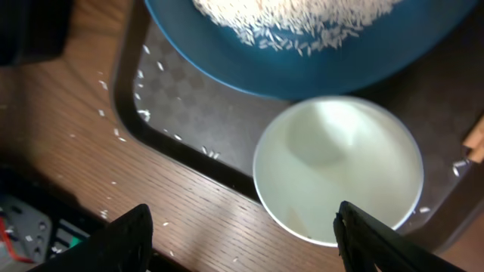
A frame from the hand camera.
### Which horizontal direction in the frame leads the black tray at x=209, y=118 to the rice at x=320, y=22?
right

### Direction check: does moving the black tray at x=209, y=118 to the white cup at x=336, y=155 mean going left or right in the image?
right

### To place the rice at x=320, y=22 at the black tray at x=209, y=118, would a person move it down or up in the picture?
down

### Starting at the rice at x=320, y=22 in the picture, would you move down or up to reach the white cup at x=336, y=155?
down

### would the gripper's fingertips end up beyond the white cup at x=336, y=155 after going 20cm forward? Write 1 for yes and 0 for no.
1

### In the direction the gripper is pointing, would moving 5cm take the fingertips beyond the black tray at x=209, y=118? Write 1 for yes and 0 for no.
0

